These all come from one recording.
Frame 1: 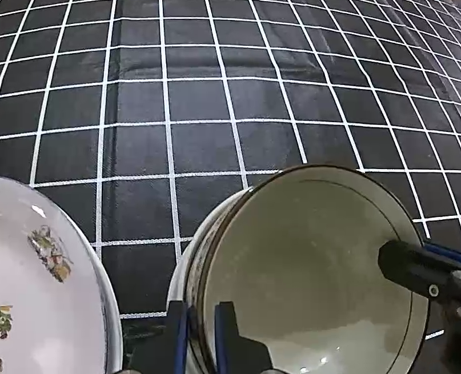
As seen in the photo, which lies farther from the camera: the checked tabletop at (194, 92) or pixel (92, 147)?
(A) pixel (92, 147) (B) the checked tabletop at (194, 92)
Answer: (B)
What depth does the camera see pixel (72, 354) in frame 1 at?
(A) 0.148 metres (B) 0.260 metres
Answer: (A)
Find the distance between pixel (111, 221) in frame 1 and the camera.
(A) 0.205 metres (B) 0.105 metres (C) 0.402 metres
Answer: (A)
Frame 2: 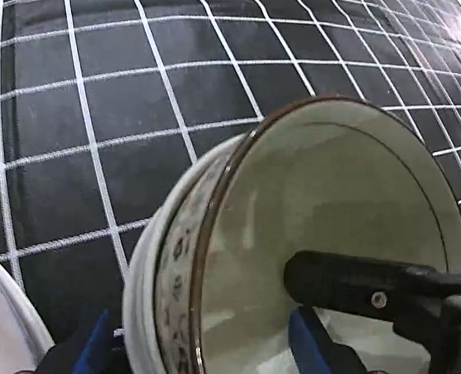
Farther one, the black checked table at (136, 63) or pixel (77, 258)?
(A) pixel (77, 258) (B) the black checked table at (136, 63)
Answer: (B)
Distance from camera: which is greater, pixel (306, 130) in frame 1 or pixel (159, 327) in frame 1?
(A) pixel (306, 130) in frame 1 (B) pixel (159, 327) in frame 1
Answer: (A)
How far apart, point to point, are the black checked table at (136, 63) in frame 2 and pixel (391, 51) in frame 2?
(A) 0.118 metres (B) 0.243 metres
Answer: (B)
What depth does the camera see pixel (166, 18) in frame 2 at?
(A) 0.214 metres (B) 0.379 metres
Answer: (A)
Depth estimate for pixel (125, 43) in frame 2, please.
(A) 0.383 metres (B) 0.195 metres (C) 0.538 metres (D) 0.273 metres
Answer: (B)
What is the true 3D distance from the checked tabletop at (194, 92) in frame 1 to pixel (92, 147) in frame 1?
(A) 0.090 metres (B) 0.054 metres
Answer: (A)
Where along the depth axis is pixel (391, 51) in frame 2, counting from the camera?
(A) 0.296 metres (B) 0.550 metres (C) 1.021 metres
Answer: (A)
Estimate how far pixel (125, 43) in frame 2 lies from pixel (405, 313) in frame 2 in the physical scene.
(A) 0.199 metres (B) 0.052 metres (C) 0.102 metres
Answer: (A)
